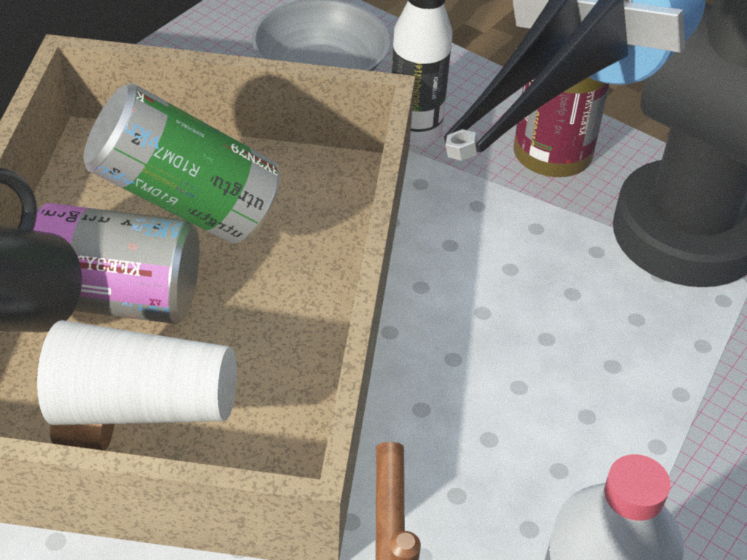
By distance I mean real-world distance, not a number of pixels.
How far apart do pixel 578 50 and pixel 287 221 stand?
1.402 ft

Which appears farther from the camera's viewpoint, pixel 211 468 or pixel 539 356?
pixel 539 356

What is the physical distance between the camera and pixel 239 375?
84.9 centimetres

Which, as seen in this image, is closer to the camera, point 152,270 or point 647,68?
point 647,68

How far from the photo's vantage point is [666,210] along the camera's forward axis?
0.919m

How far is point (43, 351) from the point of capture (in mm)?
737

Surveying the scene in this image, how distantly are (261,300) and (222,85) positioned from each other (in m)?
0.197

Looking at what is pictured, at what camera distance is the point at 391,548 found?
1.276ft

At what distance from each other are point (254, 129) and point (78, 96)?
5.85 inches

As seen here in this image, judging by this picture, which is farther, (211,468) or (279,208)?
(279,208)

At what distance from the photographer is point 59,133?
3.305ft

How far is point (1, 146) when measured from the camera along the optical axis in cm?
89.4

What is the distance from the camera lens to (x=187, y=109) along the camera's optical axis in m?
1.008

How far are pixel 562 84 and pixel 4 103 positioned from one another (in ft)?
2.315

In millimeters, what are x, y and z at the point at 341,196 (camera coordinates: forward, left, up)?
(977, 25, 67)

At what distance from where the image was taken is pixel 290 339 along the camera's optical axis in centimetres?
87.4

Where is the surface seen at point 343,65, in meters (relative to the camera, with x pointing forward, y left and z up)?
(1.092, 0.026, 0.192)

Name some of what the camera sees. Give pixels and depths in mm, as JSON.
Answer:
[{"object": "cup", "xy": [132, 378], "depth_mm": 731}, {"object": "bowl", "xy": [322, 35], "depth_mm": 1113}]
